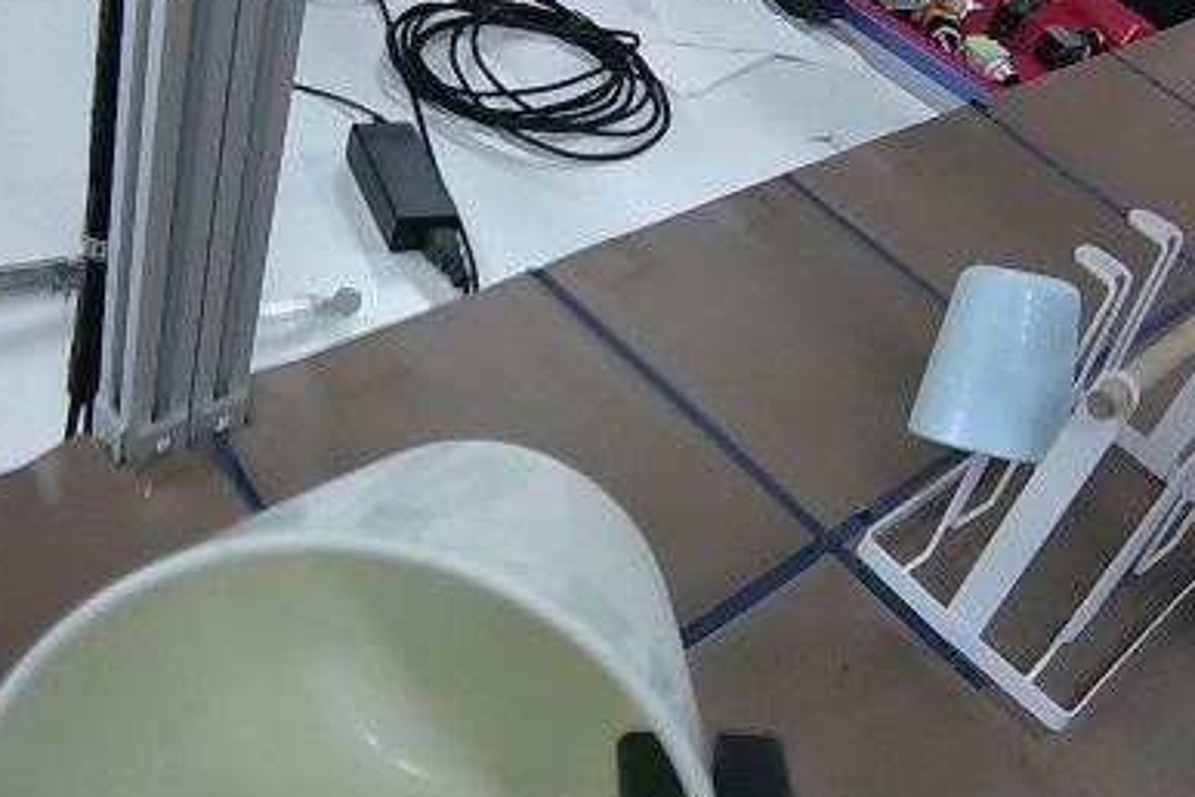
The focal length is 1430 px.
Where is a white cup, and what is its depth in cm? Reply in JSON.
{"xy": [995, 393], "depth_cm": 66.5}
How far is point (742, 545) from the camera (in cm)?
72.7
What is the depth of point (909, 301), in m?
0.930
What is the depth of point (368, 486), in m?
0.194
